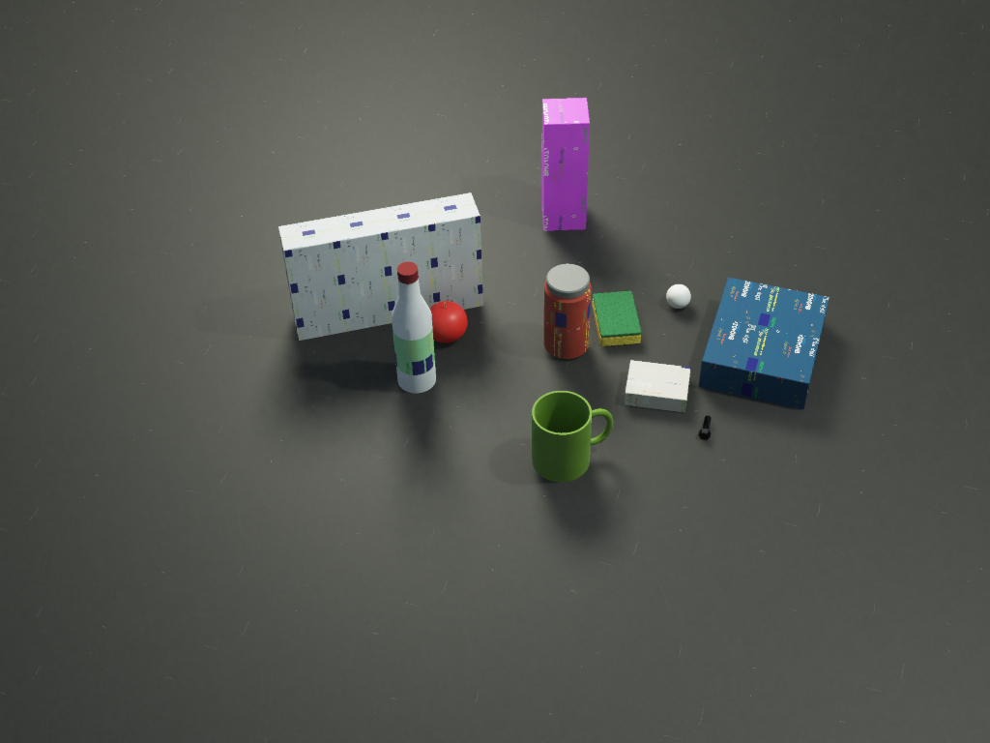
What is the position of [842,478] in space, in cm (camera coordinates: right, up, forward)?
(50.5, -15.5, 200.1)

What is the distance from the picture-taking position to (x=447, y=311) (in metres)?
2.174

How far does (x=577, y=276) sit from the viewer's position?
209.9 cm

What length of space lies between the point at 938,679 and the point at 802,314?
0.628 m

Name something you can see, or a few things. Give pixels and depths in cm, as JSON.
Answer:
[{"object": "jar", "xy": [567, 311], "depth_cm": 209.9}, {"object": "ball", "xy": [678, 296], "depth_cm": 222.9}]

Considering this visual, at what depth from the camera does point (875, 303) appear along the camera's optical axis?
7.407 ft

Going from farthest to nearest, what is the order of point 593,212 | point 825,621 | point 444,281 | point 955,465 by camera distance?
point 593,212
point 444,281
point 955,465
point 825,621

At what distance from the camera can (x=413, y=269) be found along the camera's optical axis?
1.990 m

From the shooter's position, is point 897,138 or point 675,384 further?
point 897,138

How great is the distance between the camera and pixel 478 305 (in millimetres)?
2267

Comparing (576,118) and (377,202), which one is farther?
(377,202)

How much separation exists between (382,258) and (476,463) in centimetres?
36.2

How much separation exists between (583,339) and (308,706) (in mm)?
728

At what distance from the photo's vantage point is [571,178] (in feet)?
7.613

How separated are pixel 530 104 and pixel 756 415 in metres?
0.882

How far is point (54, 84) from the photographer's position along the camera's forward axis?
2.745 meters

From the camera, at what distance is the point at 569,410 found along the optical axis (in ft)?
6.607

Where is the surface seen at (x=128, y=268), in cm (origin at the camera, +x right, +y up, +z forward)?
(-62.7, 17.6, 235.4)
